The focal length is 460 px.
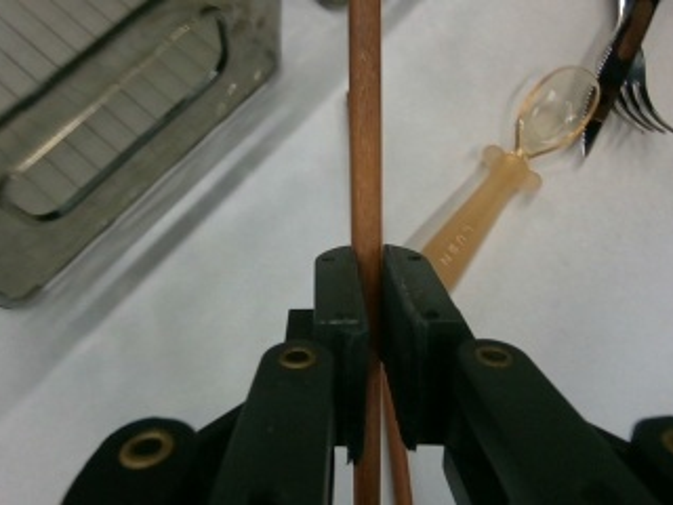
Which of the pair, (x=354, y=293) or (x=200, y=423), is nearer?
(x=354, y=293)

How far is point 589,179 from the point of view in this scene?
0.204m

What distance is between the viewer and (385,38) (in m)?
0.213

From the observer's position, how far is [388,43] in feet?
0.697

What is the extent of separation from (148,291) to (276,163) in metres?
0.072

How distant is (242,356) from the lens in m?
0.169

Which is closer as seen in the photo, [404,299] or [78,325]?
[404,299]

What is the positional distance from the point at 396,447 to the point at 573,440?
0.121 meters

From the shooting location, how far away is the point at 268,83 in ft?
0.657

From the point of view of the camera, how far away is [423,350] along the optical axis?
7.5 centimetres

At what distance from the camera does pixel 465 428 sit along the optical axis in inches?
2.71

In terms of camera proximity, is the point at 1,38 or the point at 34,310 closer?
the point at 1,38

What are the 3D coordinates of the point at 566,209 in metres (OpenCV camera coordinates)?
(0.100, -0.019, 0.199)

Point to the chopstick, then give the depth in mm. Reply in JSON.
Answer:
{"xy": [366, 158], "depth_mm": 90}

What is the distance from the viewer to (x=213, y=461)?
60 mm

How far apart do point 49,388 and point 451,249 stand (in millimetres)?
154

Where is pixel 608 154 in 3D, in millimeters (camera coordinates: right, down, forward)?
(124, -45, 208)

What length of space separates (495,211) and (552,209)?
31 millimetres
